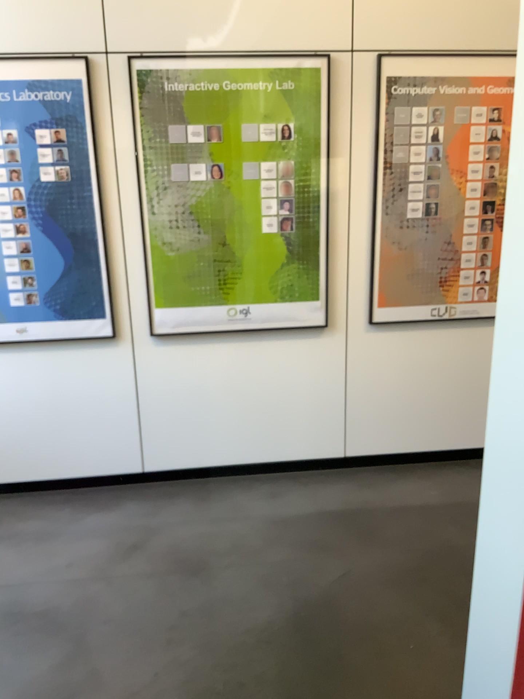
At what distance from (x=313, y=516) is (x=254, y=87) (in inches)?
81.1

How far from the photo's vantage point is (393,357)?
3178mm

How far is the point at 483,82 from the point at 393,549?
2219mm

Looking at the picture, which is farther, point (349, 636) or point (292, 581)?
point (292, 581)

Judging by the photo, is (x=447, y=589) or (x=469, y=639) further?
(x=447, y=589)

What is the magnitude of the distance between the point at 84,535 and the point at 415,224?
8.23 ft

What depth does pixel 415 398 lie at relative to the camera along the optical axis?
3.28 m

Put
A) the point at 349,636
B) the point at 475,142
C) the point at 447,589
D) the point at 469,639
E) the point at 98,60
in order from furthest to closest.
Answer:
the point at 475,142, the point at 98,60, the point at 447,589, the point at 349,636, the point at 469,639

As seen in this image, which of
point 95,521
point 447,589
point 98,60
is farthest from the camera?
point 98,60

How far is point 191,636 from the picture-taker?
7.00 ft

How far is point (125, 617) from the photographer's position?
2.22 meters

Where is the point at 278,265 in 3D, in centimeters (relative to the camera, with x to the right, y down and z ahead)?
(9, -39, 295)

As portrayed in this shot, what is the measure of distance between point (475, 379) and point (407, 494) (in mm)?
758

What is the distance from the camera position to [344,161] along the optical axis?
287 centimetres

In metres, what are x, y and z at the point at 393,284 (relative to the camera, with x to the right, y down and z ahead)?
(0.68, -0.30, 3.05)

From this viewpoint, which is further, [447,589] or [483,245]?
[483,245]

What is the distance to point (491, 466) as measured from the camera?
1.00m

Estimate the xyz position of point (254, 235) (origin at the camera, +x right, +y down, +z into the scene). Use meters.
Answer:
(-0.03, -0.53, 2.90)

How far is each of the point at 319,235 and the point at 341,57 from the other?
818 millimetres

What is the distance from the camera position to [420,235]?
9.84 feet

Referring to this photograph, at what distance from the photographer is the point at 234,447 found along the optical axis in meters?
3.14

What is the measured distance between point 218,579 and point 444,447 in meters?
1.60

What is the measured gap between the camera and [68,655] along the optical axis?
2023 mm
